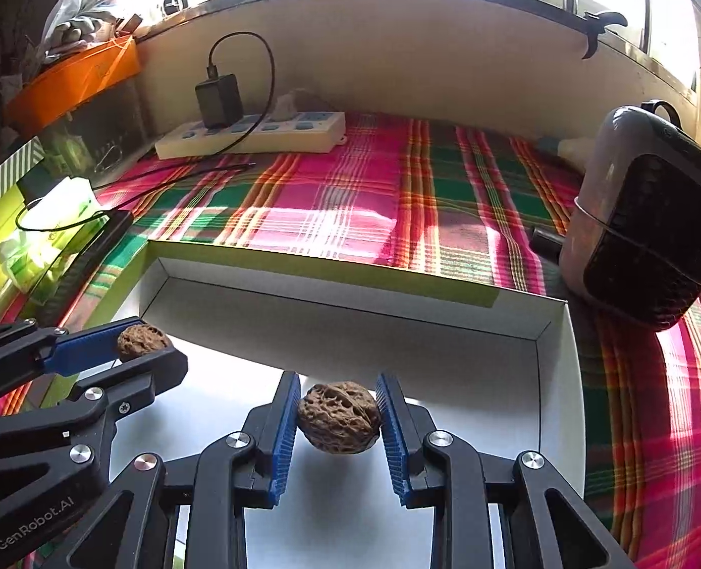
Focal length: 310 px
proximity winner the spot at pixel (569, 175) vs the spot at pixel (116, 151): The spot at pixel (569, 175).
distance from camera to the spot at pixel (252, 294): 17.5 cm.
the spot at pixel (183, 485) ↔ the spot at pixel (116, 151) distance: 53.3 cm.
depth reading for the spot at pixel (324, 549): 8.9 cm.
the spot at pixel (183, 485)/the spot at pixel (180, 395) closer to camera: The spot at pixel (183, 485).
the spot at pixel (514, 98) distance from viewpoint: 31.9 cm.
